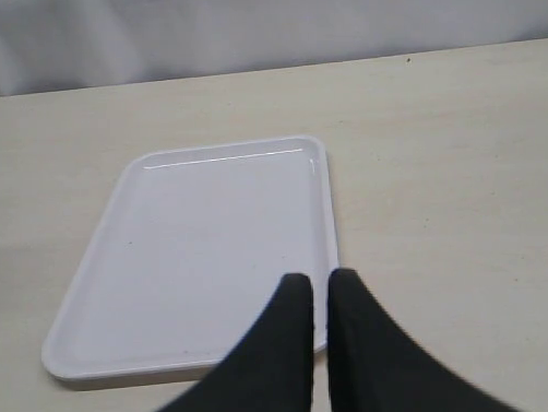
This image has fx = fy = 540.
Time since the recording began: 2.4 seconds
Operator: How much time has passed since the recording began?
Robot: 2.4 seconds have passed since the recording began.
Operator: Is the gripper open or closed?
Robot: Almost fully closed
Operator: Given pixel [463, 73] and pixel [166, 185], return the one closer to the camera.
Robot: Closer: pixel [166, 185]
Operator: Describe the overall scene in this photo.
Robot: A shallow white tray with rounded corners sits empty on a pale wooden surface. Two dark gripper fingers reach in from the bottom edge, and a plain greyish-white background shows along the top.
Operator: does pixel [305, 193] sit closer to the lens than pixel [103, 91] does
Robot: Yes.
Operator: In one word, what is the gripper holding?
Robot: Nothing
